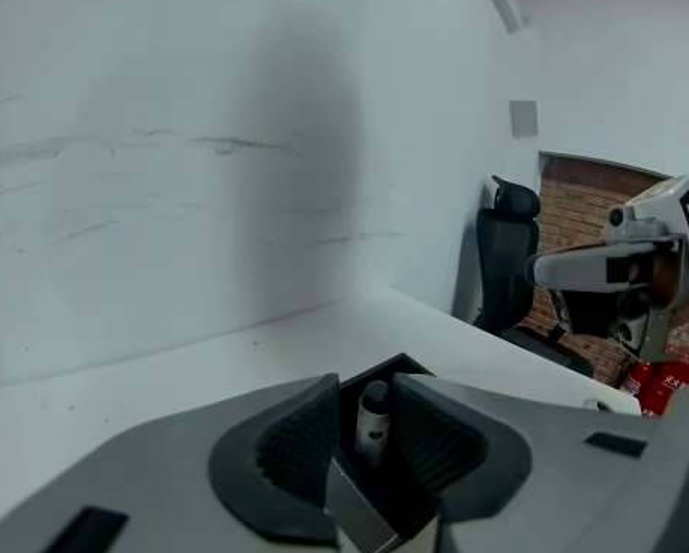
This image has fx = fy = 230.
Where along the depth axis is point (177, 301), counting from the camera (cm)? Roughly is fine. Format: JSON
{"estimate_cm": 28}

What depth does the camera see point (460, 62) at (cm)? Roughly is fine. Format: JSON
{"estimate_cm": 49}

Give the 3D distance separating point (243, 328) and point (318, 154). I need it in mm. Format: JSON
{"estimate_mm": 313}

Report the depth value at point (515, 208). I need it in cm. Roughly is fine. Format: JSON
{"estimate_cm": 79}

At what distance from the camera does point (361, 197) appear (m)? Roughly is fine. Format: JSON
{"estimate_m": 0.43}

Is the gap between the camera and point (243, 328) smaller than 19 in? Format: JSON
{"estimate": true}

